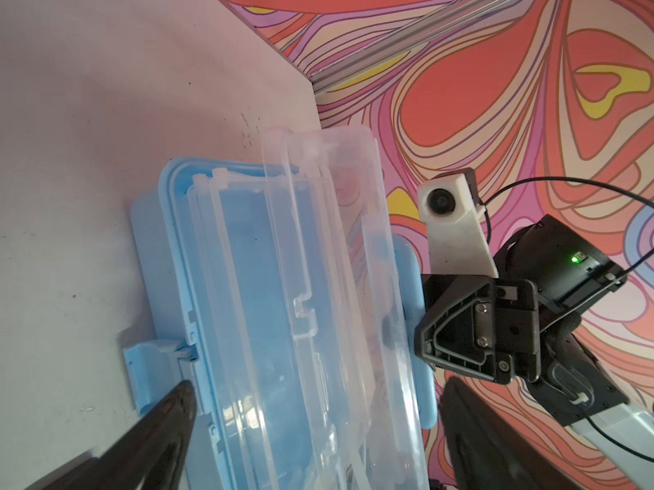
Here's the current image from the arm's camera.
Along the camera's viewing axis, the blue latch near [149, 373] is 18 cm out.
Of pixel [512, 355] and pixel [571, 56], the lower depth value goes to pixel [512, 355].
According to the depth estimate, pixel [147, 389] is 18 cm from the camera.
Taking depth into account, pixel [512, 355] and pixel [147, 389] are 25 cm apart.
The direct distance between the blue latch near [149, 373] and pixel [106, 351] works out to 3 cm.
